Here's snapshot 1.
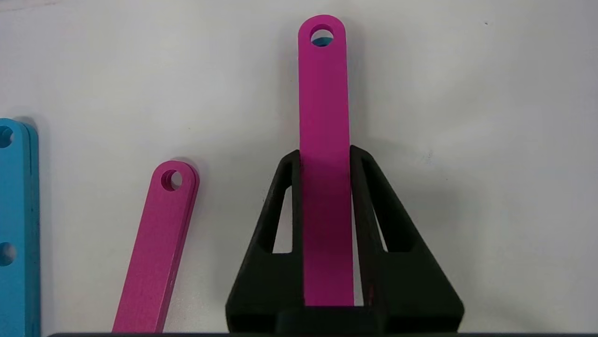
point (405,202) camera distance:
12.9 centimeters
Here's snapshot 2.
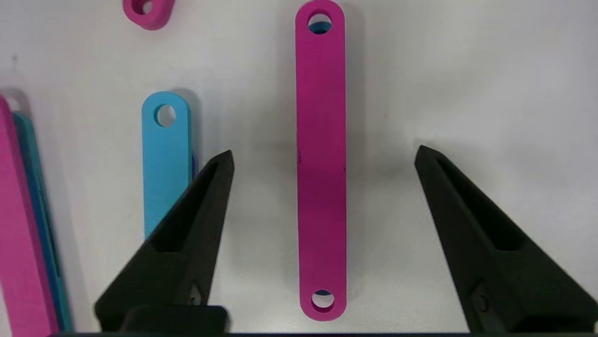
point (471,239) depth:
8.5 centimeters
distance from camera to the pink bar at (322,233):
12.4 centimeters
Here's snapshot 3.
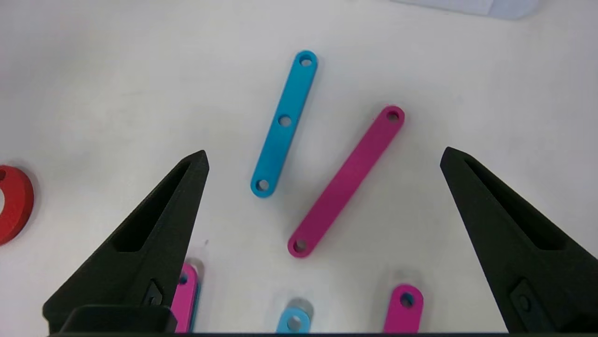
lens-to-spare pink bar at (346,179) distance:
20.9 centimeters
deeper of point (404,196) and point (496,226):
point (404,196)
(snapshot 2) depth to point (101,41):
13.8 centimeters
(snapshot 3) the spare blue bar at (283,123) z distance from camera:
23.0 centimeters
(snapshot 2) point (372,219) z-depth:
13.2 centimeters
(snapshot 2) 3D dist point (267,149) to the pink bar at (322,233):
4.4 centimeters
